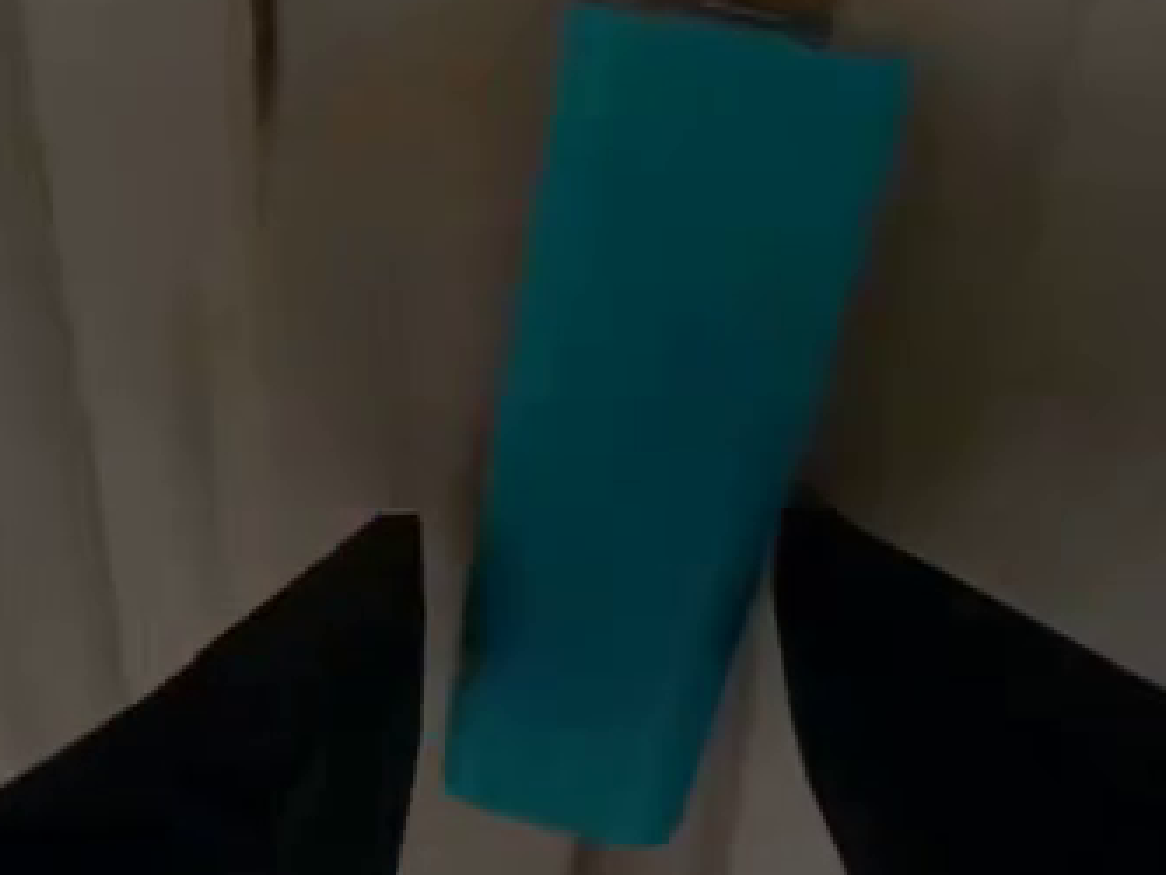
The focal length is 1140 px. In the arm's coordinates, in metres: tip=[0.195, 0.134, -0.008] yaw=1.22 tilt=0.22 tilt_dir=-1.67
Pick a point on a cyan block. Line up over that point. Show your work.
Cyan block: pixel (677, 390)
Going straight down, the gripper lands at: (613, 561)
Offset right in the picture: about 0.006 m
Offset up in the picture: about 0.027 m
Picture right, in the arm's axes = (cos(yaw), sin(yaw)) = (cos(1.22), sin(1.22)) = (0.344, 0.939)
Picture up, in the arm's axes = (-sin(yaw), cos(yaw)) = (-0.939, 0.344)
Move = offset right * picture right + offset up * picture up = 0.006 * (0.344, 0.939) + 0.027 * (-0.939, 0.344) = (-0.023, 0.015) m
New position = tip + move = (0.195, 0.134) + (-0.023, 0.015) = (0.172, 0.149) m
Distance to move = sqrt((-0.023)^2 + 0.015^2) = 0.027 m
Lined up before moving (within 0.02 m)? 0.027 >= 0.02, so no
